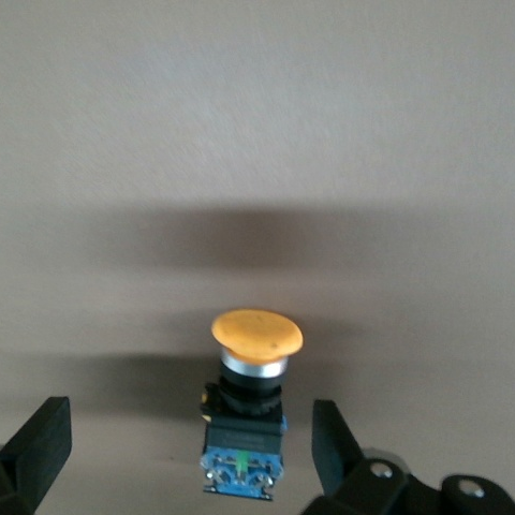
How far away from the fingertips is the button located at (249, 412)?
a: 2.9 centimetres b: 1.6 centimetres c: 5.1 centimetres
a
